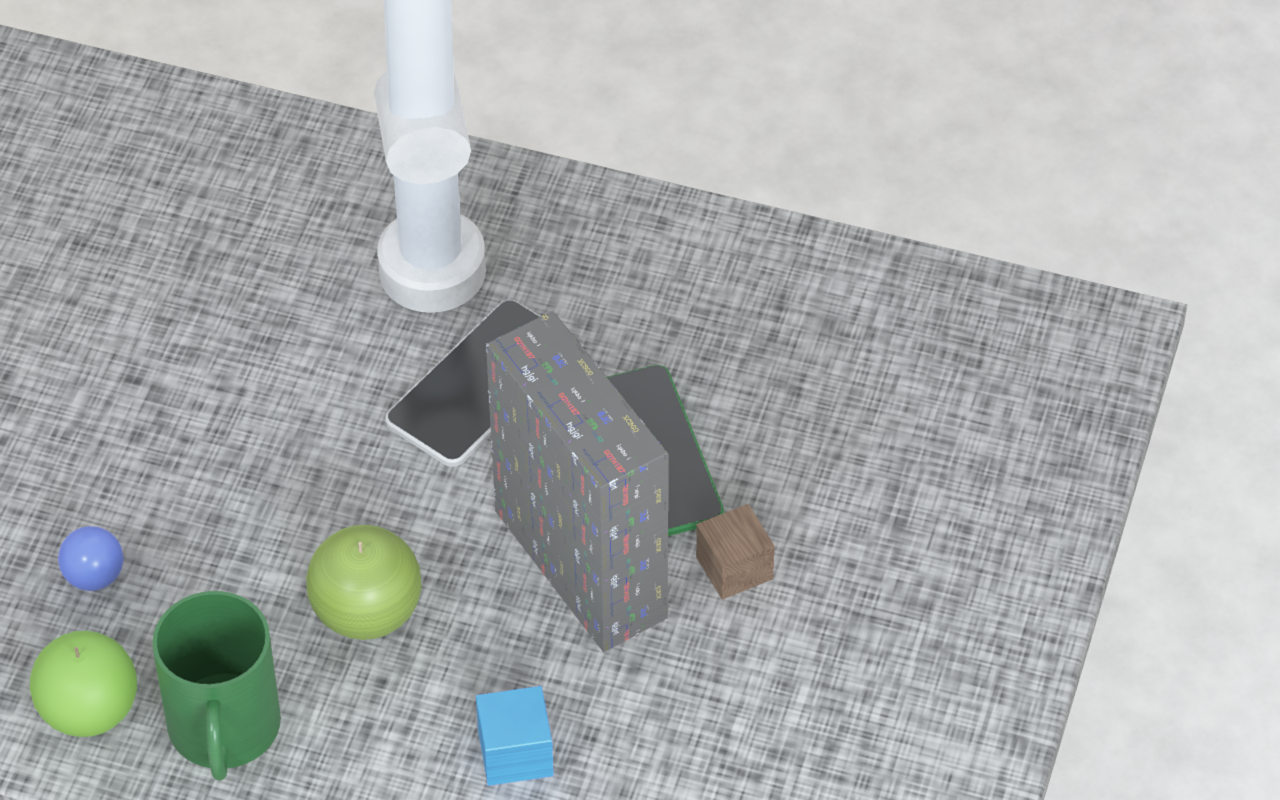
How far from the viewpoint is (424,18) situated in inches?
113.28

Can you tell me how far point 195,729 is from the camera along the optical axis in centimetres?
282.9

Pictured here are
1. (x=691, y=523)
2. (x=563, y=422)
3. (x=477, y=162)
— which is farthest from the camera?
(x=477, y=162)

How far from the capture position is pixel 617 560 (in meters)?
2.845

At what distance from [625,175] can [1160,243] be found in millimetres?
1166

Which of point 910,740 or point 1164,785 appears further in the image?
point 1164,785

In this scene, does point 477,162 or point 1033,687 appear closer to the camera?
point 1033,687

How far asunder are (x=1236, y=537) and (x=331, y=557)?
137.4 cm

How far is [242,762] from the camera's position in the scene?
2.865 metres

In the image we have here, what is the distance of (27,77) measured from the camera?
128.69 inches

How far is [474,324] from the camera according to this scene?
3111mm

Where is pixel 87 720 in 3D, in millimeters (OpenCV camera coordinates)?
(-389, 226, 2840)

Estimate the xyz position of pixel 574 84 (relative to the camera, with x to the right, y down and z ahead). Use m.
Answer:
(-0.071, -0.342, 4.366)

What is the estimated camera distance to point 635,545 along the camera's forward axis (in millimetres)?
2845

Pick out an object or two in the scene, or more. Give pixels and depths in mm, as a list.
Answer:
- ball (90, 558): 2926 mm
- mug (217, 680): 2907 mm

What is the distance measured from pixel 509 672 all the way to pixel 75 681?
31.3 centimetres

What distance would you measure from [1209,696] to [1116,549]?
3.028 ft

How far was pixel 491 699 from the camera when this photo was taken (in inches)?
112.00
